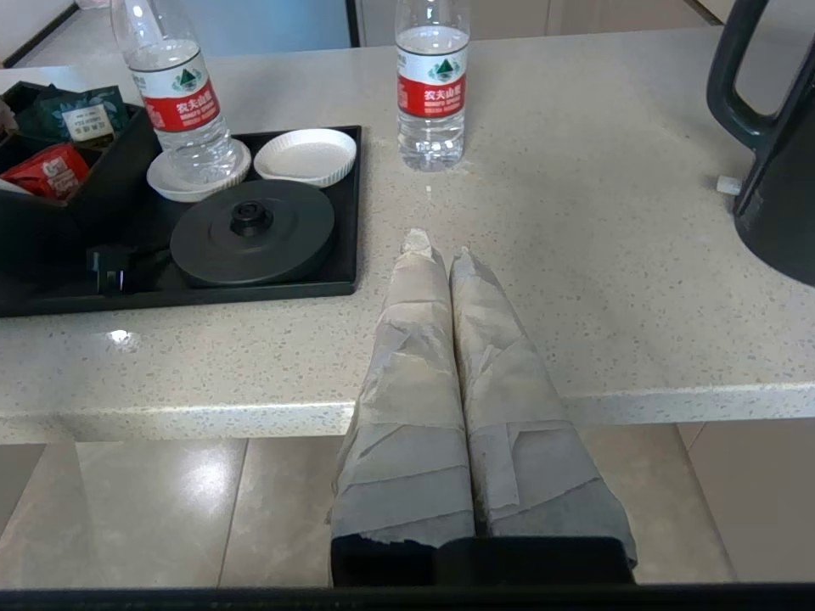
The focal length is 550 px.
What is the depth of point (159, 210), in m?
0.50
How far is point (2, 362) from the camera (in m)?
0.38
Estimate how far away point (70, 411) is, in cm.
35.4
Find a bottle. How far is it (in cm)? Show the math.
Pixel: (421, 81)
Opposite edges: (398, 85), (465, 85)
Size in pixels = 465 - 398 = 67 px
Real size ≈ 5.8 cm
Distance from the camera = focal length * real size / size in pixels = 550 * 5.8 / 67 = 47.6 cm
